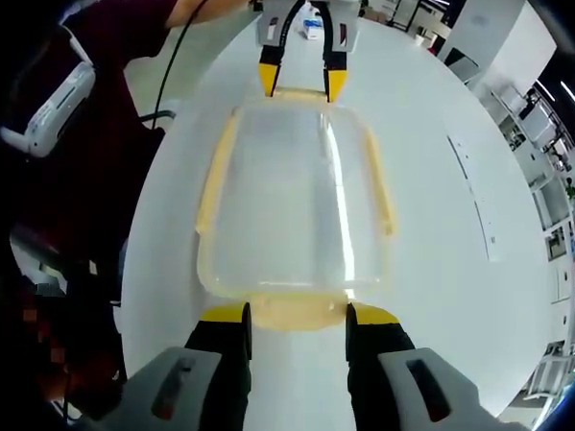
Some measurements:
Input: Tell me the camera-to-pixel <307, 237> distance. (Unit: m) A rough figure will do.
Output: 0.21
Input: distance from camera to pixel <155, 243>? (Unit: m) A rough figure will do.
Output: 0.20
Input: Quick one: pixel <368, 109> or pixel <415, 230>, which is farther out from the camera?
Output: pixel <368, 109>
